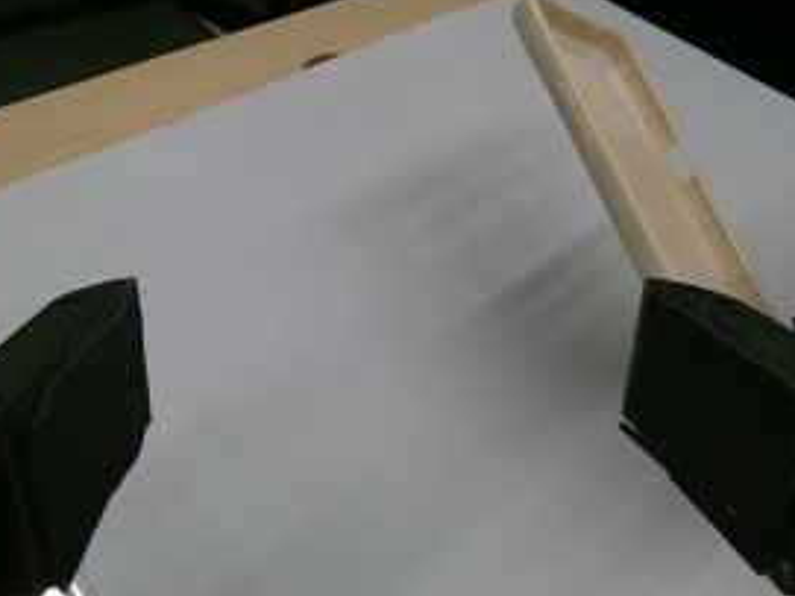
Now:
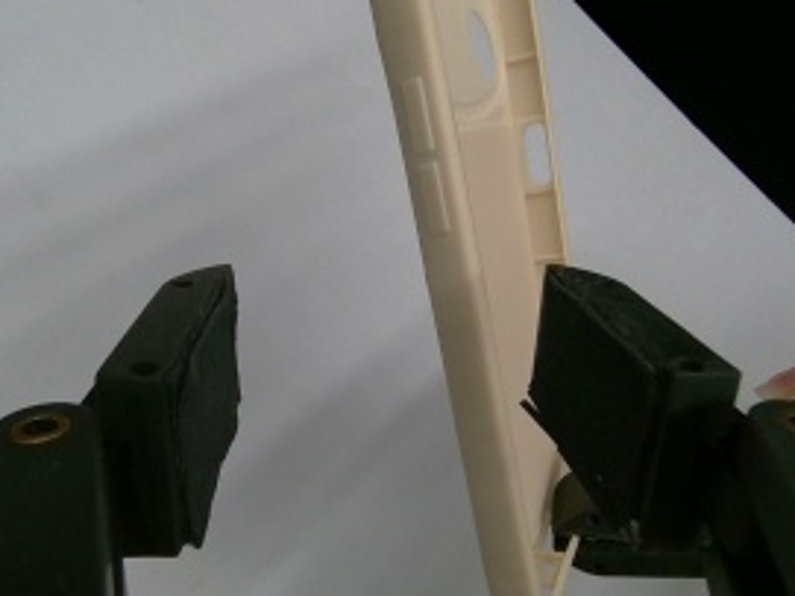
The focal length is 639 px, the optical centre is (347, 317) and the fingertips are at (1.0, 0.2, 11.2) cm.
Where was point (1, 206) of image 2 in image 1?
[245, 292]
